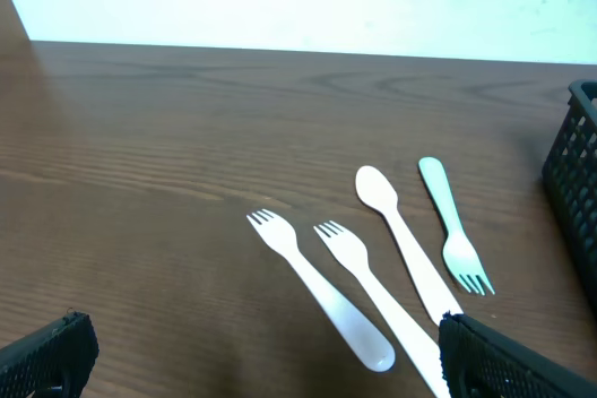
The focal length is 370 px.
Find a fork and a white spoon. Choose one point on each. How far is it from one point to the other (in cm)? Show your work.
Fork: pixel (366, 340), depth ≈ 23.5 cm
White spoon: pixel (377, 192), depth ≈ 32.9 cm
Difference across the image ≈ 10.4 cm
Depth difference = 32.9 − 23.5 = 9.4 cm
Total distance = √(difference across the image² + depth difference²) = √(10.4² + 9.4²) = 14.0 cm
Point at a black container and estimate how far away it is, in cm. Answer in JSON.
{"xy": [582, 165], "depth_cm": 27.8}
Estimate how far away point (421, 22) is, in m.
0.52
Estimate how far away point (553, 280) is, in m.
0.26
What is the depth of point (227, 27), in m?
0.57
